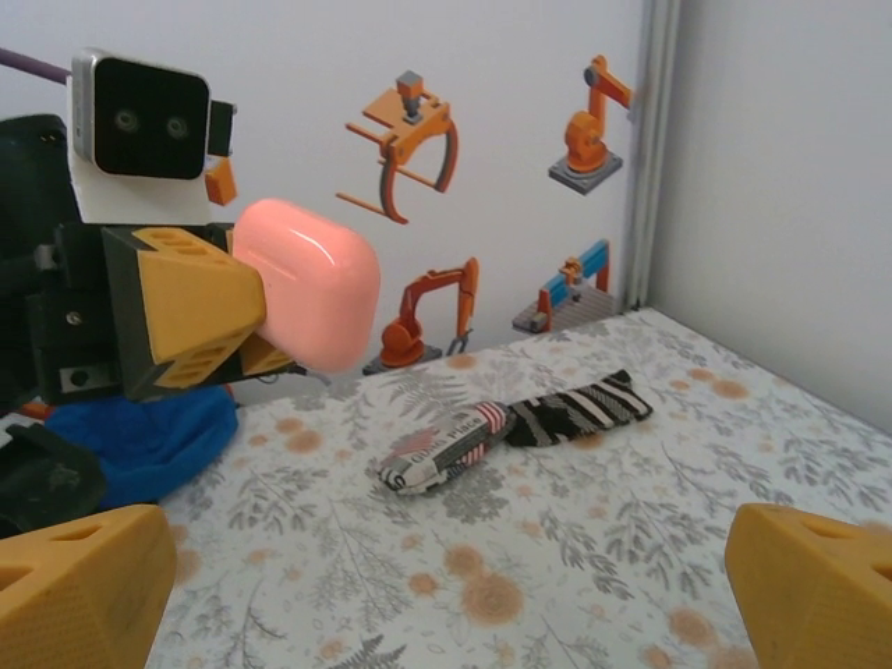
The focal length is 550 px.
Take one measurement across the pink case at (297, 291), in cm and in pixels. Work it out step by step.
Real size ≈ 4.1 cm
Edge pixels: (275, 344), (329, 220)
Size in the image = √((329 − 275)² + (344 − 220)²) = 135 px
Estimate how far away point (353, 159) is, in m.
0.69
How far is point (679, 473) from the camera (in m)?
0.53
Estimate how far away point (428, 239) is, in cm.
76.5
